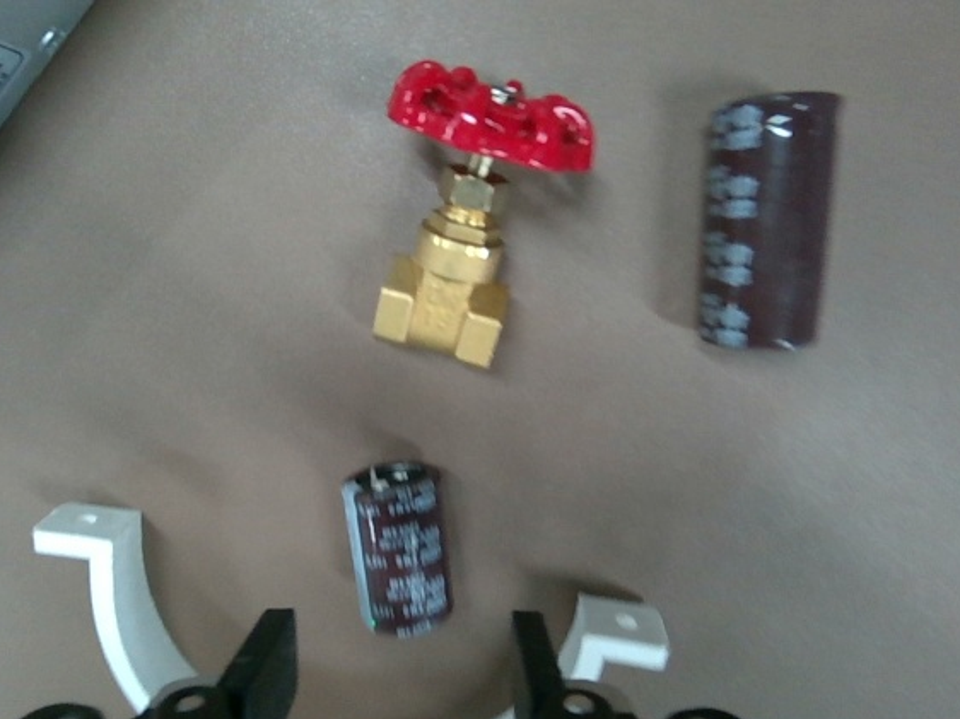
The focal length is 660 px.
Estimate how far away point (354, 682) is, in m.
0.237
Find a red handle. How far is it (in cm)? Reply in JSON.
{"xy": [496, 123], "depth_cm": 14.7}
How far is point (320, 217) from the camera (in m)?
0.197
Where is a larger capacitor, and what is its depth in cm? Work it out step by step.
Pixel: (767, 219)
Edge pixels: (754, 349), (775, 94)
Size in the image = sqrt((775 - 754)**2 + (349 - 94)**2) = 256 px
Physical size ~ 6.2 cm
Depth = focal length * physical size / size in the image = 660 * 6.2 / 256 = 16.0 cm
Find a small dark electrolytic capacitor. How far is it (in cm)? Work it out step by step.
Pixel: (400, 550)
Edge pixels: (390, 464), (405, 637)
Size in the image = sqrt((405 - 390)**2 + (637 - 464)**2) = 174 px
Physical size ~ 5.3 cm
Depth = focal length * physical size / size in the image = 660 * 5.3 / 174 = 20.1 cm
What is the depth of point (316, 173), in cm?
19.4
